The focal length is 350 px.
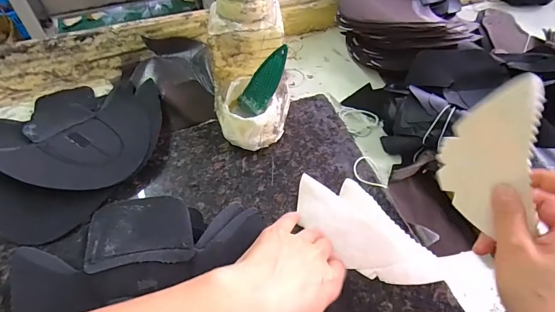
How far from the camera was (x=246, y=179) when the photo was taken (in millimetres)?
451

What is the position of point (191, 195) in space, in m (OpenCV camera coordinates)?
(-0.106, 0.049, 0.436)

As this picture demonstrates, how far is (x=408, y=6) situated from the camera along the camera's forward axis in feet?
1.84

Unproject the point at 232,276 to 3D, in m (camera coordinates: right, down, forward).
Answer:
(-0.030, 0.081, 0.235)

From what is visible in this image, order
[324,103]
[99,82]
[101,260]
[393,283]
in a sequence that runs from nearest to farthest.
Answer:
[101,260], [393,283], [324,103], [99,82]

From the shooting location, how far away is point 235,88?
1.527 feet

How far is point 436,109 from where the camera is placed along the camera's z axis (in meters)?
0.46

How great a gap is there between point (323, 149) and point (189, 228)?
23.4 cm

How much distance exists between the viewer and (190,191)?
17.28 inches

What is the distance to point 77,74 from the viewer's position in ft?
1.91

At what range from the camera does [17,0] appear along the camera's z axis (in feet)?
4.66

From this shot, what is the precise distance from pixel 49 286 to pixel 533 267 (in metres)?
0.37

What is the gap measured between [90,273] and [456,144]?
1.122 feet

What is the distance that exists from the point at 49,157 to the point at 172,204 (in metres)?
0.24

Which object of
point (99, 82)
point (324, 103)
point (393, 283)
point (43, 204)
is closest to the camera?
point (393, 283)

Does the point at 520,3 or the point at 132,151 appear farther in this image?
the point at 520,3

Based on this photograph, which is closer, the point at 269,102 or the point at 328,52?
the point at 269,102

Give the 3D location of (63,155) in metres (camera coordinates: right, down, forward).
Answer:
(-0.272, 0.000, 0.447)

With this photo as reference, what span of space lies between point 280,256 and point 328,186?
0.19 m

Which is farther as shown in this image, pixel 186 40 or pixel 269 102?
pixel 186 40

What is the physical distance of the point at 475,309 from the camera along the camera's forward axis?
38.2 centimetres

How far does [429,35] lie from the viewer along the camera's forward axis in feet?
1.75

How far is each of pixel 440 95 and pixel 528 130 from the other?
0.21 meters
